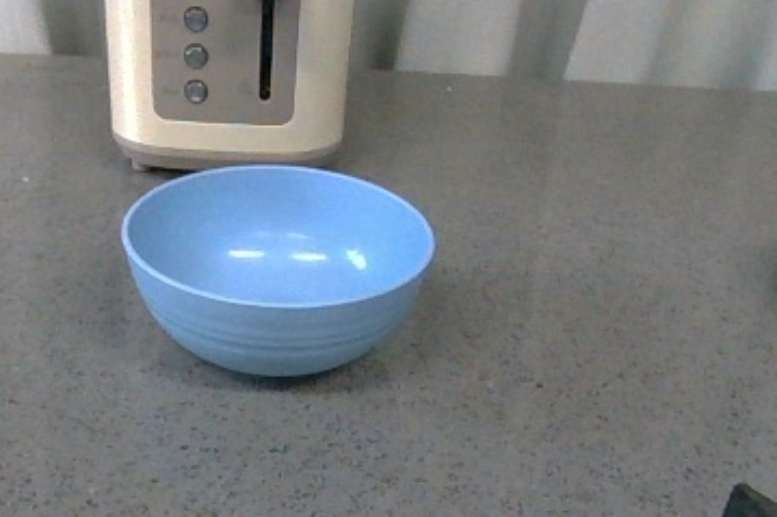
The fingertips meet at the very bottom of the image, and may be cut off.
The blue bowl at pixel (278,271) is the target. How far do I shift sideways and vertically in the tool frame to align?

The gripper should go 4 mm left and 121 mm down.

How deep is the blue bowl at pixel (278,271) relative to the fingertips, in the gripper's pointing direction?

313 mm from the fingertips.

